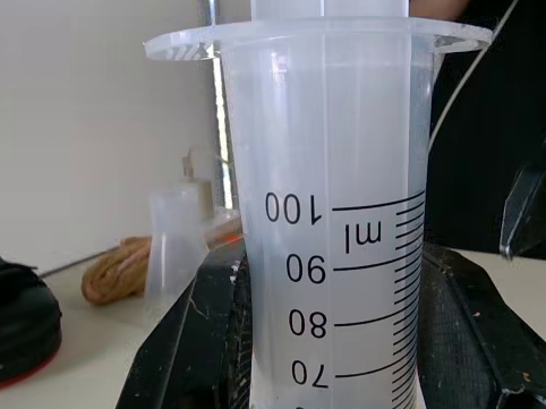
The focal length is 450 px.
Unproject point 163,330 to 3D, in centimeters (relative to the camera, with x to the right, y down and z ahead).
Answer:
(-1.7, 1.9, 6.9)

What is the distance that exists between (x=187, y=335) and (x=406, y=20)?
5.7 cm

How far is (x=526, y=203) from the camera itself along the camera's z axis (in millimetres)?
146

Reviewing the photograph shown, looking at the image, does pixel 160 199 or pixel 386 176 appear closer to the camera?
pixel 386 176

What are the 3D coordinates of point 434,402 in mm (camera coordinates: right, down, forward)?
(29, 36, 79)

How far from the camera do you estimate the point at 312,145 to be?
0.070 metres

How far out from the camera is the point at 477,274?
0.250ft

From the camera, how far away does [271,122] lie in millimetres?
72

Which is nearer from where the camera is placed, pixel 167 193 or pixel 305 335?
pixel 305 335

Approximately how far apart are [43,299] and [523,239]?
404 mm

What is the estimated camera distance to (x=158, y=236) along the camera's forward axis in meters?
0.449

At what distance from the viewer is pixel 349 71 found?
6.8cm

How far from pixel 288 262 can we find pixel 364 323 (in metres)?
0.017

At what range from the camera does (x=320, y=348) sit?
3.04 inches

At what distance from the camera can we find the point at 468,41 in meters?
0.077

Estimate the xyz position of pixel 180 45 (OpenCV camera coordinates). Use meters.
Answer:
(-0.015, -0.026, 0.075)

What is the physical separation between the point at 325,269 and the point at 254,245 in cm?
1.4

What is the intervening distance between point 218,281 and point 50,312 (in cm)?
39.2

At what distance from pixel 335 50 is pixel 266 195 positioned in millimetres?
25

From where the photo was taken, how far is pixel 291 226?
0.073 meters

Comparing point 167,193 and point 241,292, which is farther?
point 167,193
